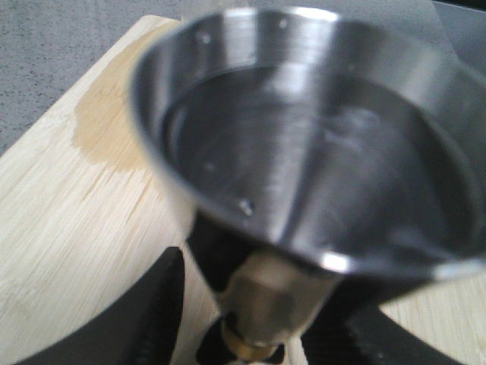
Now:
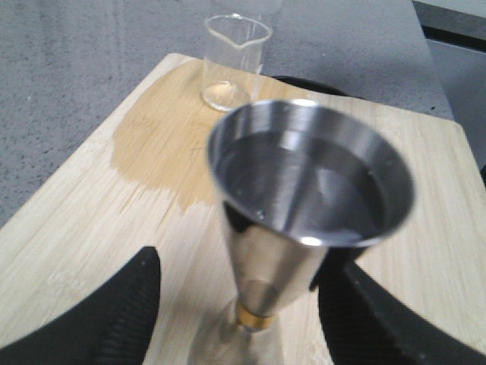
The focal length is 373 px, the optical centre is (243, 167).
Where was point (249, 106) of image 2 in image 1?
[219, 17]
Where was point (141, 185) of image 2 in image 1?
[109, 167]
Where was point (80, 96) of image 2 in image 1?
[41, 67]
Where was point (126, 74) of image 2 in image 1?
[96, 41]
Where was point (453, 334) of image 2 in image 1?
out of view
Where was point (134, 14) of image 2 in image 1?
out of view
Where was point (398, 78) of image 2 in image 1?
[403, 37]
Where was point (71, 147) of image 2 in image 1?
[27, 126]
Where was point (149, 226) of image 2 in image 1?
[119, 216]
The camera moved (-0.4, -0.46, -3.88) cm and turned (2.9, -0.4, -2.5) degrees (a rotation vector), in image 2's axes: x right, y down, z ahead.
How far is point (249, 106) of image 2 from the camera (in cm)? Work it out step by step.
Same point in image 1: (219, 17)
Lens distortion: small
Corrected for the turn = (219, 17) rotated by (-2.9, 0.4, 2.5) degrees = (228, 38)
Disparity in y = 38 − 106 = -68 px
Pixels from centre = 38 − 167 = -129 px
Depth = (focal length × move down − pixels from centre × move ahead) ÷ disparity = (373 × (-0.46) − (-129) × (-3.88)) ÷ (-68) = (-171.58 − 500.52) ÷ (-68) = -672.1 ÷ (-68) = 9.9 cm
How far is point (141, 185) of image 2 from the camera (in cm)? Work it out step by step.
Same point in image 1: (109, 167)
Lens distortion: small
Corrected for the turn = (109, 167) rotated by (-2.9, 0.4, 2.5) degrees = (112, 180)
Disparity in x = 112 − 141 = -29 px
Pixels from centre = 112 − 243 = -131 px
Depth = (focal length × move right − pixels from centre × move ahead) ÷ disparity = (373 × (-0.4) − (-131) × (-3.88)) ÷ (-29) = (-149.2 − 508.28) ÷ (-29) = -657.48 ÷ (-29) = 22.7 cm
